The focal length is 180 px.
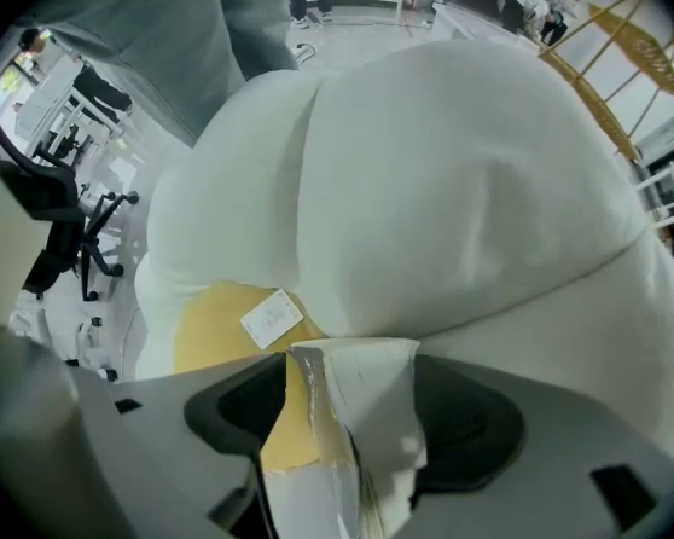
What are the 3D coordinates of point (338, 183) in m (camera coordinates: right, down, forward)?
(0.001, -0.064, 0.126)

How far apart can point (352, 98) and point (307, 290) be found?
8.36 inches

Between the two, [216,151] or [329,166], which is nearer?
[329,166]

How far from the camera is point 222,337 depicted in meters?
0.286

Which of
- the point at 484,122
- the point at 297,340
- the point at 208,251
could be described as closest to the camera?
the point at 484,122

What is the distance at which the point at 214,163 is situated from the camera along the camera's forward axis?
0.170 m

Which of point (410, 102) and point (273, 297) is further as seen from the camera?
point (273, 297)

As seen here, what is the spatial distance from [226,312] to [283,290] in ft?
0.370

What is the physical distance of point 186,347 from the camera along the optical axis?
0.295 meters

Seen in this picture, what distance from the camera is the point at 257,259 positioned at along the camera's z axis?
0.245m

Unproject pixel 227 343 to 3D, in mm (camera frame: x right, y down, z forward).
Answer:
(-193, 130, 284)

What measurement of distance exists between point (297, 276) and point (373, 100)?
0.231m

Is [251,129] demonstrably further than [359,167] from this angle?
Yes

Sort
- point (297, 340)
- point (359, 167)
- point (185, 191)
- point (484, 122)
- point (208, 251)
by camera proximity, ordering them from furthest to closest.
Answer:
point (297, 340)
point (208, 251)
point (185, 191)
point (359, 167)
point (484, 122)

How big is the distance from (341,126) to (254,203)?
0.127 m

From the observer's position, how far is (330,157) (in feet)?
0.407

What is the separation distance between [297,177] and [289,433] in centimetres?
40.0

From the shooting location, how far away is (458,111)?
5.7cm

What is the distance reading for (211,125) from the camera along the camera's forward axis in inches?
6.13

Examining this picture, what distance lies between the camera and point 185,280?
28.3cm

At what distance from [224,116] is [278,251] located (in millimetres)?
175

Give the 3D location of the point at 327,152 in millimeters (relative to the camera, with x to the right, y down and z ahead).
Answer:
(-8, -89, 124)

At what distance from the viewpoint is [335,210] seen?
13.8 centimetres
